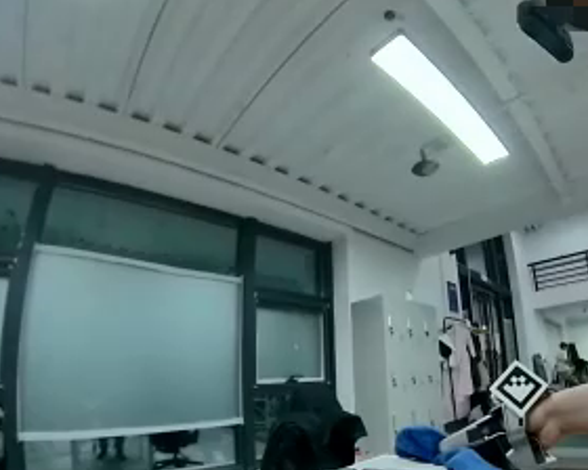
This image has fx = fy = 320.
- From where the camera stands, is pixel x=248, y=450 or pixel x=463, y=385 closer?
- pixel x=248, y=450
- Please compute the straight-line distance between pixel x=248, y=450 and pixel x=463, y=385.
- 8.8 feet
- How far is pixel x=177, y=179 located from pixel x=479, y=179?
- 8.8 feet
